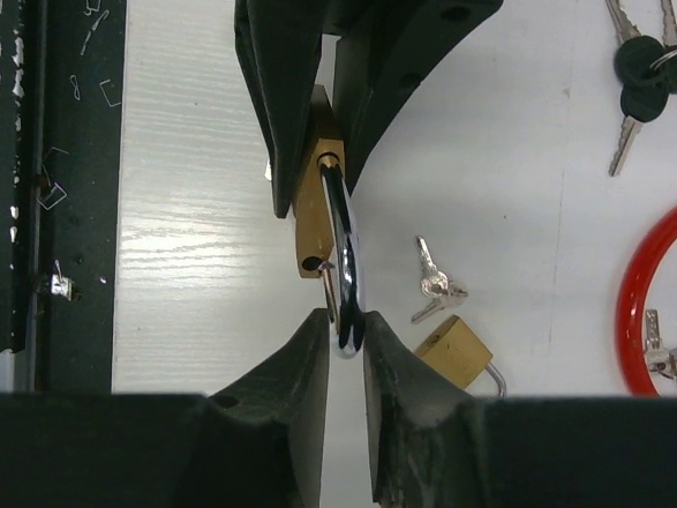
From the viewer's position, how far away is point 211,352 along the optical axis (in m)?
0.23

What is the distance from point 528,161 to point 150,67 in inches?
8.08

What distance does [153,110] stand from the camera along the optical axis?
0.22 meters

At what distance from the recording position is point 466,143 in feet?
0.81

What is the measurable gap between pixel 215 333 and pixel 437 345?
0.12 meters

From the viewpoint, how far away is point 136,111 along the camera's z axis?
0.22 m

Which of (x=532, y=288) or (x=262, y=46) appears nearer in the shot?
(x=262, y=46)

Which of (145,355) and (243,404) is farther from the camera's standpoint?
(145,355)

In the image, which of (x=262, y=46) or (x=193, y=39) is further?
(x=193, y=39)

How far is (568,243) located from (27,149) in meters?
0.29

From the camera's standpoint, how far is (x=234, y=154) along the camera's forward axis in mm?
230

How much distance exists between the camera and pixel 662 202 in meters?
0.27

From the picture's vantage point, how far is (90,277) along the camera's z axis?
0.24 m

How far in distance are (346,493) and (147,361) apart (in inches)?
5.02

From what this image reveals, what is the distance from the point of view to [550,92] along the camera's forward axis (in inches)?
9.99

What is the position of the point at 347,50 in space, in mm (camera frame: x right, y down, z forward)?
(3, -76, 170)

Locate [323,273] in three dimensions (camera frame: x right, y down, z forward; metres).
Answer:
(-0.006, 0.008, 0.179)
